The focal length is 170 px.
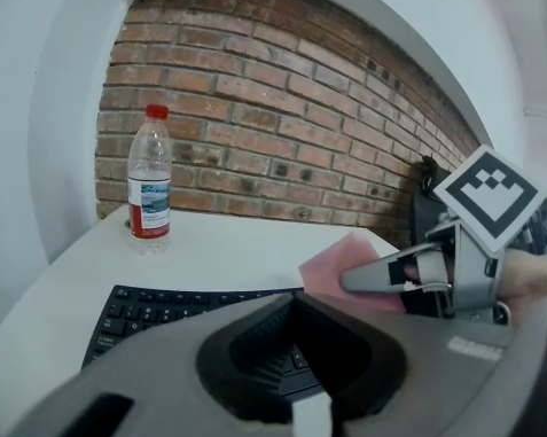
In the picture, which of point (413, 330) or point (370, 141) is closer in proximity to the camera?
point (413, 330)

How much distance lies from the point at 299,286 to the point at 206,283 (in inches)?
5.63

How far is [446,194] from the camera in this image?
9.4 centimetres

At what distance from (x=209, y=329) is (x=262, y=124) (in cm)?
44.8

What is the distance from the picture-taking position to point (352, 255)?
179mm

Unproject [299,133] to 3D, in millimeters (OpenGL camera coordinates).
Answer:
(70, 233, -440)

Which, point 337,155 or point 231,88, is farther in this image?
point 337,155

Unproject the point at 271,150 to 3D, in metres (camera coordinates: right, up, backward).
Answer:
(-0.008, 0.180, -0.441)

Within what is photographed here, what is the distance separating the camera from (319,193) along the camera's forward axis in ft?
1.712

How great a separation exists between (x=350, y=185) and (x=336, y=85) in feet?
1.037

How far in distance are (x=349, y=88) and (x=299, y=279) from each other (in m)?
0.541

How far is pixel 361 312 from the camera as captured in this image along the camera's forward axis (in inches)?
2.94

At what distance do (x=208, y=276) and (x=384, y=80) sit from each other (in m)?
0.748

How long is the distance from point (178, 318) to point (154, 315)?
0.081 feet

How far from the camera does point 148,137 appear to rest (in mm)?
200

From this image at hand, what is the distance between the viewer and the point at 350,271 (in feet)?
0.530

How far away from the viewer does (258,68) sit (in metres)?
0.351

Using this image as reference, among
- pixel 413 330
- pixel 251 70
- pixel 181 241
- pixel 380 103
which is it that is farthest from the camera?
pixel 380 103

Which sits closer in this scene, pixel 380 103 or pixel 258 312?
pixel 258 312

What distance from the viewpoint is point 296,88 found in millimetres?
390

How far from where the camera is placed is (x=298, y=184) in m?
0.495

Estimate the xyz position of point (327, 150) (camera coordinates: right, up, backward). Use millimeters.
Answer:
(158, 201, -475)

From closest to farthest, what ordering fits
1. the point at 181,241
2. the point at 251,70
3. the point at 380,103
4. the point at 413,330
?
1. the point at 413,330
2. the point at 181,241
3. the point at 251,70
4. the point at 380,103
